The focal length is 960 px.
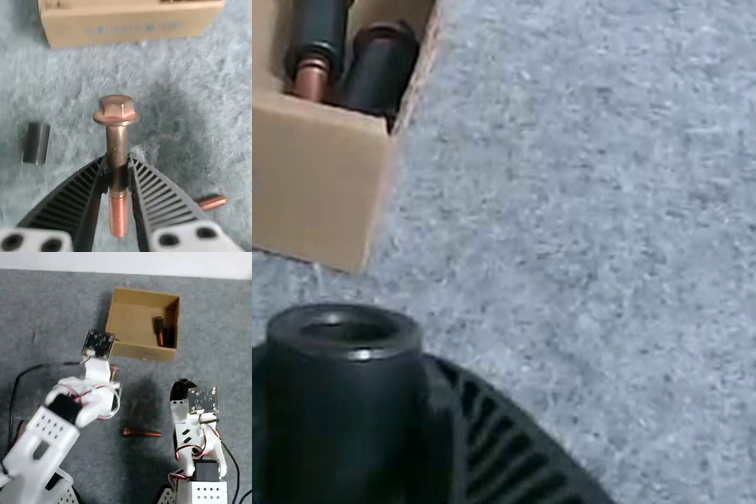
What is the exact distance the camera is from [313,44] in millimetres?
276

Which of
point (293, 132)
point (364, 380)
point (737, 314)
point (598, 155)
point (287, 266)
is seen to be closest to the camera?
point (364, 380)

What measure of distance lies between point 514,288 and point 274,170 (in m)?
0.072

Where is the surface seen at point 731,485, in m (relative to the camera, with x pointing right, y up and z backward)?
(0.051, -0.053, -0.232)

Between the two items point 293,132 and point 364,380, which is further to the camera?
point 293,132

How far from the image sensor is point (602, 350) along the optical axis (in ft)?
0.817

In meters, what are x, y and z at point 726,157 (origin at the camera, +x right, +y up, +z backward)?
(0.069, 0.030, -0.310)

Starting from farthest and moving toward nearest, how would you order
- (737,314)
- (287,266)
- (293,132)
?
(737,314) > (287,266) > (293,132)

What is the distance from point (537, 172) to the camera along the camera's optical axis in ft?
0.940

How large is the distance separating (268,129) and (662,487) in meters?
0.120

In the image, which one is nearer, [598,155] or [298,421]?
[298,421]

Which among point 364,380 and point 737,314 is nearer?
point 364,380

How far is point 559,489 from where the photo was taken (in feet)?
0.330

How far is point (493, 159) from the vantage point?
0.938 feet

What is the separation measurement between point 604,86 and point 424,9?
0.066 meters

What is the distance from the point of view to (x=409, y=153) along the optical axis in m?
0.280

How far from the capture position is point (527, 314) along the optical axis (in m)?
0.251

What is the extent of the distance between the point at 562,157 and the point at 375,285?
0.258 feet

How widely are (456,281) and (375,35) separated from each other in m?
0.084

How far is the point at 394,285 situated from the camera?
0.809ft

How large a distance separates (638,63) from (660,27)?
0.026 metres

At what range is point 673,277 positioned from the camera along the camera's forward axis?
0.271 m

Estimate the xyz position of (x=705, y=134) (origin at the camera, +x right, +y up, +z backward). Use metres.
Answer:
(0.064, 0.038, -0.316)
